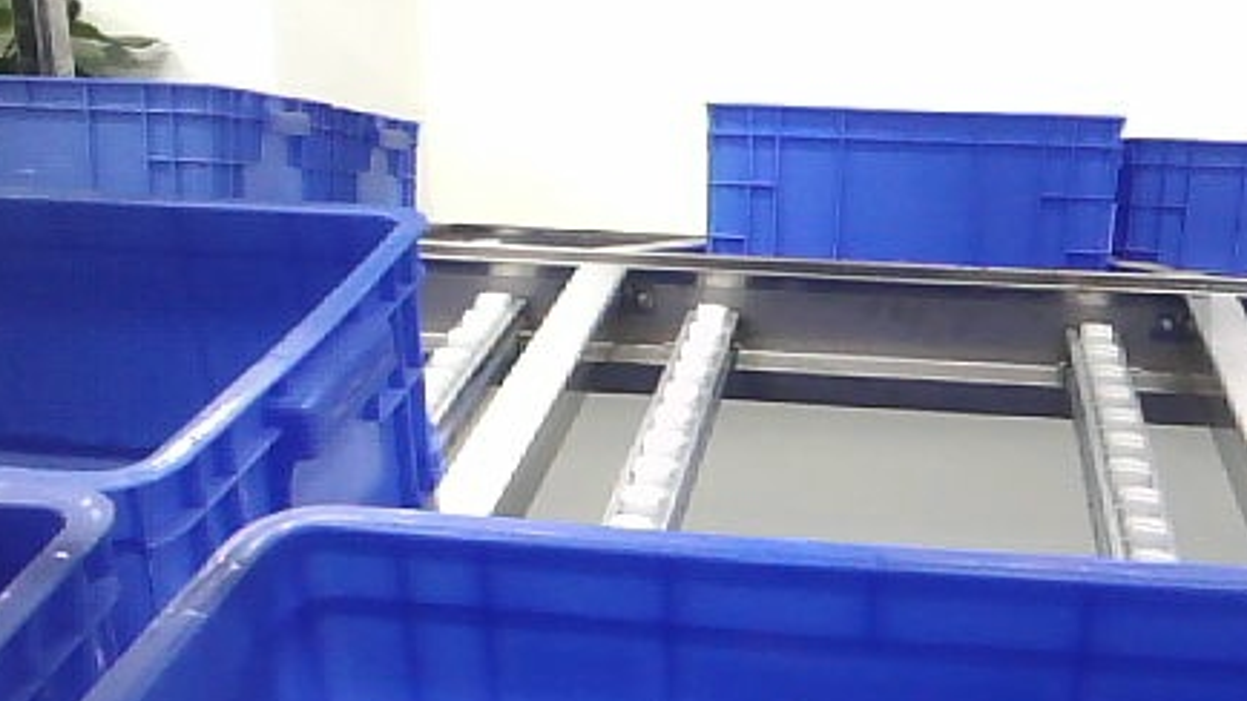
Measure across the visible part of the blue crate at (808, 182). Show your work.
Actual span ~ 42.4 cm
Edge pixels: (711, 179), (1116, 194)
Apparent span = sqrt((1116 - 711)**2 + (194 - 179)**2) = 405 px
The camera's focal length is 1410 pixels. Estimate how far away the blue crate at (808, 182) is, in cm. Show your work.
Distance from the camera = focal length * actual span / apparent span = 1410 * 42.4 / 405 = 147.6 cm
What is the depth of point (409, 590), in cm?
49.1
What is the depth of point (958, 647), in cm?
47.7
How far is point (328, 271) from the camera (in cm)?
79.7
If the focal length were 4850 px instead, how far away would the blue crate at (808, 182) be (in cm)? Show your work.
Distance from the camera = focal length * actual span / apparent span = 4850 * 42.4 / 405 = 507.8 cm
